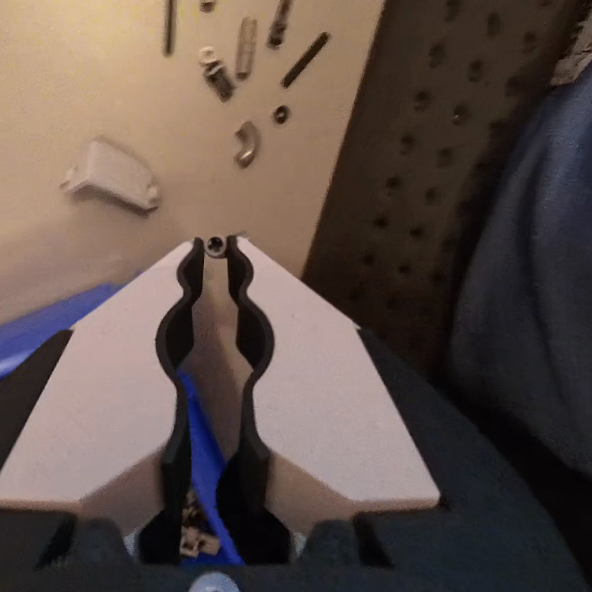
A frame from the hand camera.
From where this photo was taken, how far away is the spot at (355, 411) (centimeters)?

8

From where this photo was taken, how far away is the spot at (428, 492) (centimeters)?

7

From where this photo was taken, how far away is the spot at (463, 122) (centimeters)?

25

